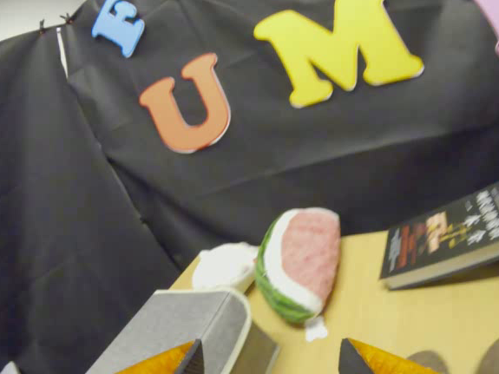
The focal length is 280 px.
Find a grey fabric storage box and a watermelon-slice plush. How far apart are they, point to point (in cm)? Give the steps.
Grey fabric storage box: at (207, 306), depth ~ 36.6 cm
Watermelon-slice plush: at (300, 247), depth ~ 50.1 cm
Offset across the image ~ 16.1 cm
Depth offset = 50.1 - 36.6 = 13.5 cm
Total distance = sqrt(offset across the image**2 + depth offset**2) = sqrt(16.1**2 + 13.5**2) = 21.0 cm
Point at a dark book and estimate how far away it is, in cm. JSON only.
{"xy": [466, 234], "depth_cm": 39.4}
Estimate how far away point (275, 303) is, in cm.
45.3
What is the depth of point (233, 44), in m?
0.639
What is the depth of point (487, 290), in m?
0.359
